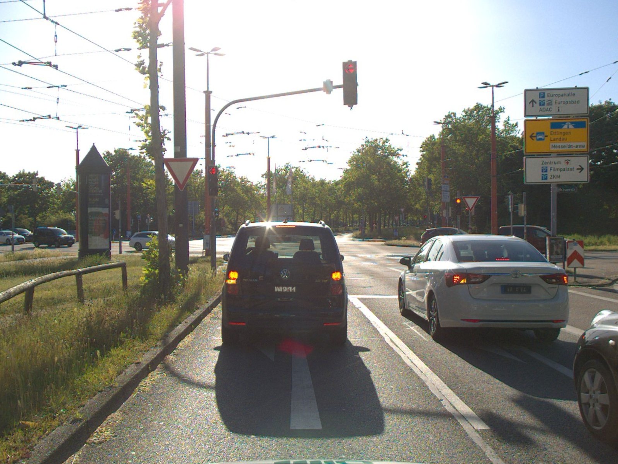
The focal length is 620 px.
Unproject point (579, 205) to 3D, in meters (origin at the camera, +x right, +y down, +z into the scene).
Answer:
(29.26, -2.70, 68.25)

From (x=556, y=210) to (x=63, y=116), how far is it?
6389cm

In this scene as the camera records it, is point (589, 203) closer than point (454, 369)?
No

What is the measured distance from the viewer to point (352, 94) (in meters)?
16.9

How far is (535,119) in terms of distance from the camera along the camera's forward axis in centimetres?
2266

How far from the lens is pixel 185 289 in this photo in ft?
44.0

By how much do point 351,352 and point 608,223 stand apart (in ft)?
224

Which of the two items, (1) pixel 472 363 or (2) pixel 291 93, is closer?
(1) pixel 472 363

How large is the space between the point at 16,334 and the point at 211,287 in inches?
293

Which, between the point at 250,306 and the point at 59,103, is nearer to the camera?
the point at 250,306

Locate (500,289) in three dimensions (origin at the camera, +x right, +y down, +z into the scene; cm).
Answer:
(252, 73, 832)

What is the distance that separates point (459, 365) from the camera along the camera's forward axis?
7.38 metres

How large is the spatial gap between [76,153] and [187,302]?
212 ft

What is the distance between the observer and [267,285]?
25.1ft

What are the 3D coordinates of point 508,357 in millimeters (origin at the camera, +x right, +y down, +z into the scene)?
(2447, 1457, 7722)

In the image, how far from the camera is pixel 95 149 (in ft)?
98.3

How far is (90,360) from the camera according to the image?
6126mm

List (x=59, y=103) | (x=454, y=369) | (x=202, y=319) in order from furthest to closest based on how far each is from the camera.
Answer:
(x=59, y=103) → (x=202, y=319) → (x=454, y=369)

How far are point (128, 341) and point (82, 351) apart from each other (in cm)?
80

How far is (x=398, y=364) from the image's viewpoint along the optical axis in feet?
24.7

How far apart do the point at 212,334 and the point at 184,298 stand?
3.24 meters

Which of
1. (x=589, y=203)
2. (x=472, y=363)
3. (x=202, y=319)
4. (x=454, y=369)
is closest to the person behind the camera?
(x=454, y=369)

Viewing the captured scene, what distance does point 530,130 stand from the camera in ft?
74.4
